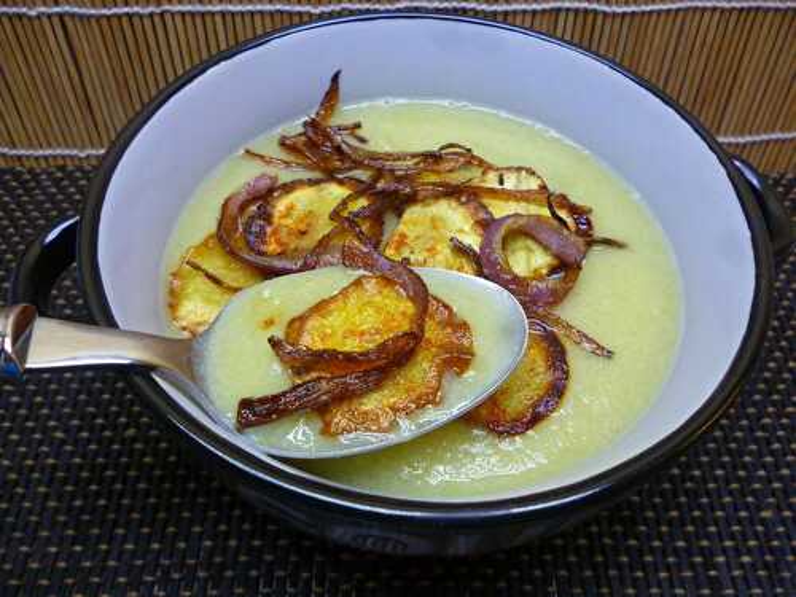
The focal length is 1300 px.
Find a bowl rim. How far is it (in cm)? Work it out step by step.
Pixel: (440, 508)
Edge pixels: (81, 255), (741, 379)
Apparent size = √((741 − 81)² + (379 − 255)²) = 672 px
Physical size ≈ 12.6 cm
Distance = focal length × physical size ÷ apparent size = 1300 × 12.6 ÷ 672 = 24.4 cm
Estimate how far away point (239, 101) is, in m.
0.345
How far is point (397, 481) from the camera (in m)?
0.269
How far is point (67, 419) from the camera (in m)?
0.314
